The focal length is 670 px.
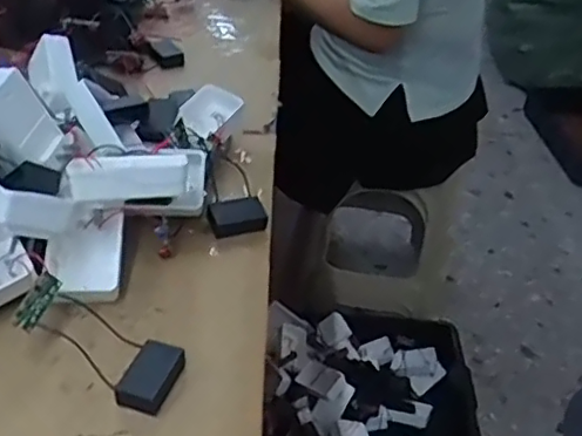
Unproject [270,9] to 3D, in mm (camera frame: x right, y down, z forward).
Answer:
(-33, -333, 1074)

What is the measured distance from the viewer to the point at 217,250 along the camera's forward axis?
22.99 inches

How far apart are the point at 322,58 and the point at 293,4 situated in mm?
100

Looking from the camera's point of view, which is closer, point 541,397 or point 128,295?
point 128,295

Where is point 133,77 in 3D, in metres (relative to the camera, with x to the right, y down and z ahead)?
(-0.186, -0.165, 0.796)

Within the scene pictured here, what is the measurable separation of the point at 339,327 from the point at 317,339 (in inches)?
2.15

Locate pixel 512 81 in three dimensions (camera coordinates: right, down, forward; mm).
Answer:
(717, -443, 2160)

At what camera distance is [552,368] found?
1464 millimetres

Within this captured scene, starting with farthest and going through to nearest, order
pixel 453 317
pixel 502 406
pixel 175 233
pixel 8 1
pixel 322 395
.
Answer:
pixel 453 317
pixel 502 406
pixel 322 395
pixel 8 1
pixel 175 233

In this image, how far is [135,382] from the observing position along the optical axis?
0.458m

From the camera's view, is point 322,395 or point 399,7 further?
point 322,395

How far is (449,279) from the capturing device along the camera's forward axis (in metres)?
1.605

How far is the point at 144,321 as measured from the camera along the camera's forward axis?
511 millimetres

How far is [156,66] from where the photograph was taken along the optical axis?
0.837 meters

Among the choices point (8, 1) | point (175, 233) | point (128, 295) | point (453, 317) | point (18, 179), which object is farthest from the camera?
point (453, 317)

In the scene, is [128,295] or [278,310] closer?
[128,295]

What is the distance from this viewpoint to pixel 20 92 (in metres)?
0.531

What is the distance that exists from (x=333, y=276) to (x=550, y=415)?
0.520m

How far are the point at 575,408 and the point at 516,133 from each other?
1945mm

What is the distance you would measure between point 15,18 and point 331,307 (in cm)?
86.0

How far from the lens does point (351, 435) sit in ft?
3.936

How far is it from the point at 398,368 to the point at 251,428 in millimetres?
969

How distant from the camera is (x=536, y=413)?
1345 millimetres
